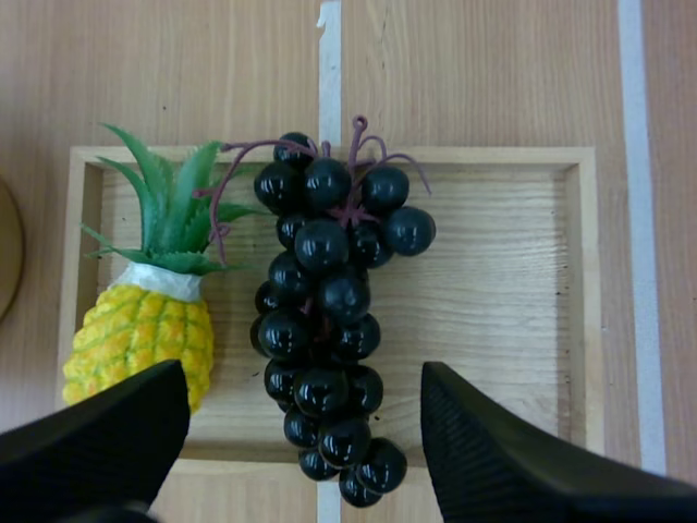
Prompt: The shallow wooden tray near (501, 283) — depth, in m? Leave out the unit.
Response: 0.213

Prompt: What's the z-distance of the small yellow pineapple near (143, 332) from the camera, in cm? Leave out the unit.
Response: 16.5

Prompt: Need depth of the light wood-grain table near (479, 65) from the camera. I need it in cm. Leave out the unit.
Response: 22.9

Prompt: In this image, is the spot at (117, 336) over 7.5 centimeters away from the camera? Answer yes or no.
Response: yes

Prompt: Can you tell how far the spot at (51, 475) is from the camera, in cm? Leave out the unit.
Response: 6.7

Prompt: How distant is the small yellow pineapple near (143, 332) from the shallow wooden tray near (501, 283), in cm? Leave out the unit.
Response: 16.5

